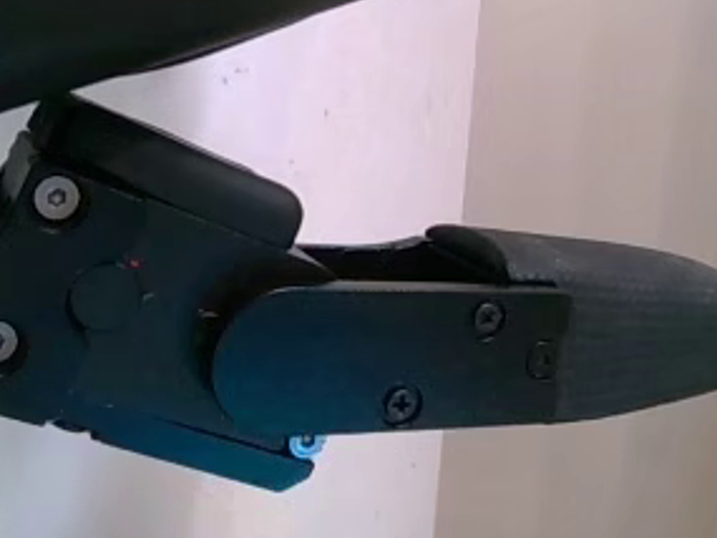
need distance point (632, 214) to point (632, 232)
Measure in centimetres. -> 1.1
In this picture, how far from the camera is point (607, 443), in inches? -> 25.2
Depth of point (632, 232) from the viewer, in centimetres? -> 61.8
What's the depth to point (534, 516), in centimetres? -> 65.9
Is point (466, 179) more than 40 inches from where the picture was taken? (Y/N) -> N.
